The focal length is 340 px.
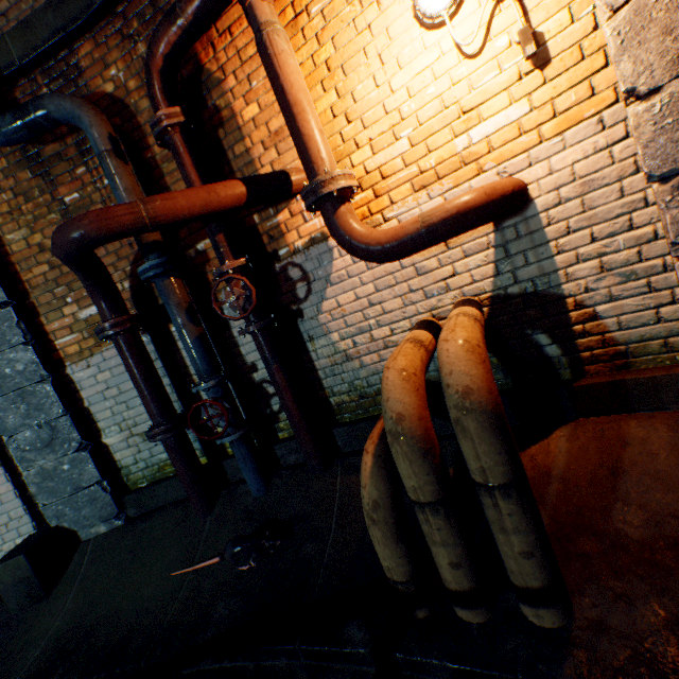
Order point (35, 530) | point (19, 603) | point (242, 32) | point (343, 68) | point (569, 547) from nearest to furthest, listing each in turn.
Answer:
point (569, 547)
point (343, 68)
point (242, 32)
point (19, 603)
point (35, 530)

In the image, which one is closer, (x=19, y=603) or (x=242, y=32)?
(x=242, y=32)

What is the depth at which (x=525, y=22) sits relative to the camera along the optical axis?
6.02 feet

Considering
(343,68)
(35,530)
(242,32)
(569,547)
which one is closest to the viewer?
(569,547)

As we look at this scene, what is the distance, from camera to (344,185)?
214 centimetres

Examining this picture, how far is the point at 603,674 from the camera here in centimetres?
126

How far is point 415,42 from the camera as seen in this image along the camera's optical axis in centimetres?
212

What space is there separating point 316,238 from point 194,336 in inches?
52.4

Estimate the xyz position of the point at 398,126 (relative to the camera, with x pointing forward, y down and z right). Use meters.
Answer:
(2.31, -1.45, 0.40)

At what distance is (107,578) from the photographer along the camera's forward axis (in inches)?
119

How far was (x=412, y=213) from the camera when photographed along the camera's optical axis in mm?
2426

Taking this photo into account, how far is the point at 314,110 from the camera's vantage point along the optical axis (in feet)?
7.19

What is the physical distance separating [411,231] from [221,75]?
2.09m

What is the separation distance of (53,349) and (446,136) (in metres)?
4.02

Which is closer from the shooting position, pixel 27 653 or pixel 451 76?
pixel 451 76

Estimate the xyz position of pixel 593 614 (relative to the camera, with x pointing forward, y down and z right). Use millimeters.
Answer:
(1438, 1166, 1076)

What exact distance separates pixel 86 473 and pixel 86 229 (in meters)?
2.57

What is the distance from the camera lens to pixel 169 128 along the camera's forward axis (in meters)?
2.50

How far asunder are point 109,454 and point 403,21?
14.7 ft

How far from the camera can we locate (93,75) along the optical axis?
2.98 metres

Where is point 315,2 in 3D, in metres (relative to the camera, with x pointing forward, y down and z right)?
(2.31, -2.29, -0.16)

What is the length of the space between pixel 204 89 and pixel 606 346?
3521mm
